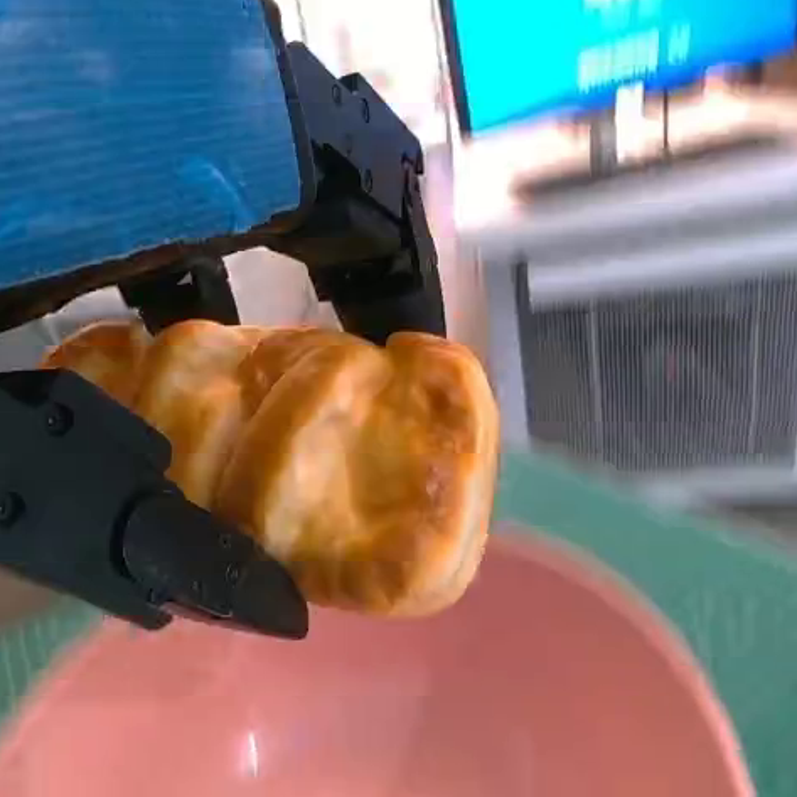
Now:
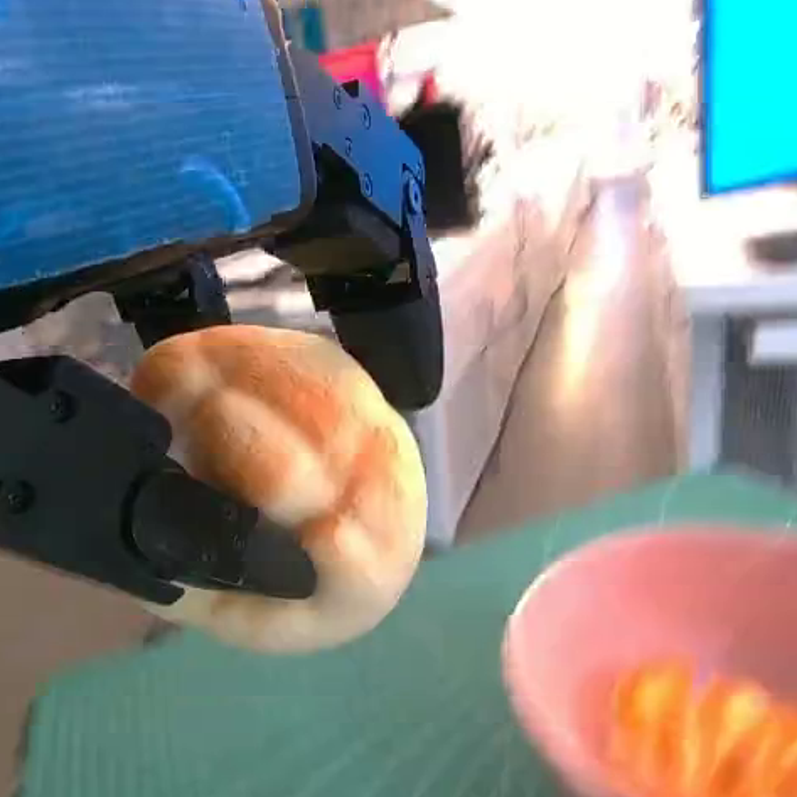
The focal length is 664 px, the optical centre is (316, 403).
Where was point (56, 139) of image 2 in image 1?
on the gripper
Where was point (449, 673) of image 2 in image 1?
hidden
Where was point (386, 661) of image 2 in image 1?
hidden
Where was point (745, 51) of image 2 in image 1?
out of view
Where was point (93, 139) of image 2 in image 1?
on the gripper
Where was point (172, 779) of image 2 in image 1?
out of view
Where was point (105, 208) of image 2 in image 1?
on the gripper
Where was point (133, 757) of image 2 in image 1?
out of view
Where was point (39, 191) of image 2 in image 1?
on the gripper
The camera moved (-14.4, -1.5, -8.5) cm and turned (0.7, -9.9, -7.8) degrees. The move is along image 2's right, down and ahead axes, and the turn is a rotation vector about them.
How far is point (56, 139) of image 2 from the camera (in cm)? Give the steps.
Match in image 1: it moves with the camera, so can't triangulate
Depth ≈ 5.7 cm
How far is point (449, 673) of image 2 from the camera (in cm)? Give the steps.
Match in image 1: hidden, so can't triangulate
Depth ≈ 40.7 cm
